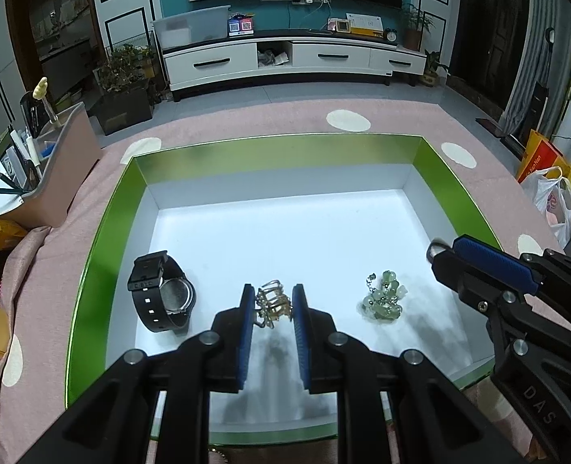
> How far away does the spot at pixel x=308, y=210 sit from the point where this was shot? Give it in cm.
24.0 cm
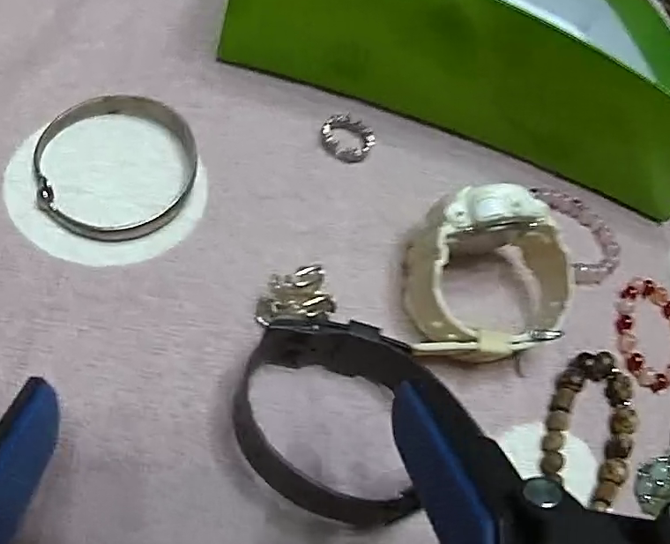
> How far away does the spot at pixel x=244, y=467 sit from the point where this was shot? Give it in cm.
14.5 cm
